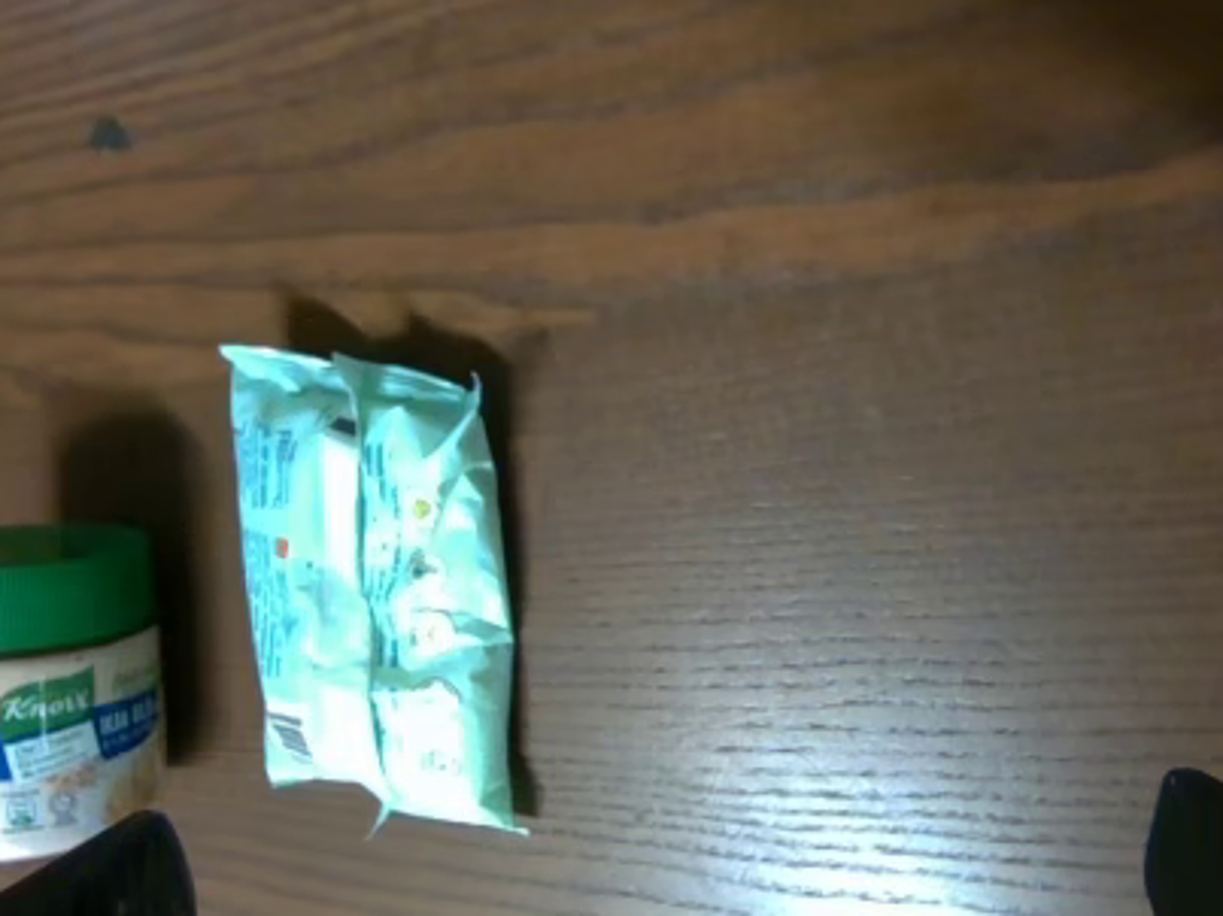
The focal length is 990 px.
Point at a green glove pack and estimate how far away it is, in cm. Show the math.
Pixel: (371, 538)
Endpoints: (354, 358), (400, 811)
Size in the image = sqrt((400 - 354)^2 + (811 - 358)^2) = 455 px
True size: about 12.0 cm
Depth = focal length * true size / size in the image = 990 * 12.0 / 455 = 26.1 cm
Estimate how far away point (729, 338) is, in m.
0.23
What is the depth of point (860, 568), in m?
0.23
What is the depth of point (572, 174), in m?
0.24
